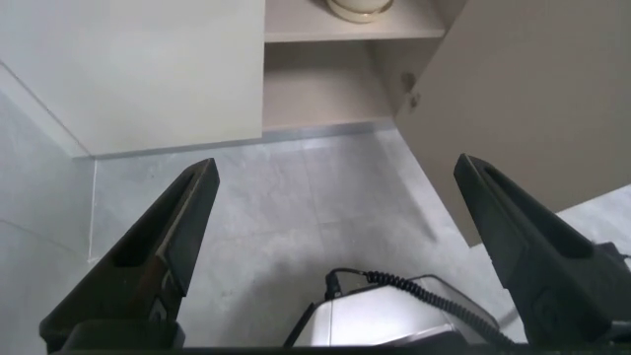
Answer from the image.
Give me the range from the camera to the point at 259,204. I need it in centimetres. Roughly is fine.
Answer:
86
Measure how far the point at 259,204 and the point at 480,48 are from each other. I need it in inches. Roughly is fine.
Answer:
24
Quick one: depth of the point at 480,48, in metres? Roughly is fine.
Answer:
0.58
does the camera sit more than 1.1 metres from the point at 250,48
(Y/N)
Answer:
N
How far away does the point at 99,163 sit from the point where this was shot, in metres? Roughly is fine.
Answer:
0.82
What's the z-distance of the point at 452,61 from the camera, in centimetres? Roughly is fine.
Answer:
65
